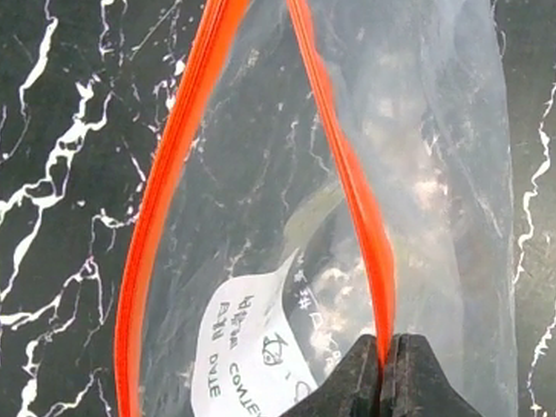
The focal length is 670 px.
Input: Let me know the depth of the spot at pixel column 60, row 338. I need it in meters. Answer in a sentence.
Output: The spot at pixel column 60, row 338 lies at roughly 0.43 meters from the camera.
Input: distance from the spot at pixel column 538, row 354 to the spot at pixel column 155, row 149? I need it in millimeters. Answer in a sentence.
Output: Taking depth into account, the spot at pixel column 538, row 354 and the spot at pixel column 155, row 149 are 255 millimeters apart.
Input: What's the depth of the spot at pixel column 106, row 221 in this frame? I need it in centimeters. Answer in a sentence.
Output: The depth of the spot at pixel column 106, row 221 is 43 centimeters.
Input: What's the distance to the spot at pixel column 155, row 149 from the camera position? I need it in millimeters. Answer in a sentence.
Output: The distance between the lens and the spot at pixel column 155, row 149 is 427 millimeters.
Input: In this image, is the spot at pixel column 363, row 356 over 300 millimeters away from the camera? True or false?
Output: False
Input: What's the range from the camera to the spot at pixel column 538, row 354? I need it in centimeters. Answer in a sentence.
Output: In this image, the depth of the spot at pixel column 538, row 354 is roughly 34 centimeters.
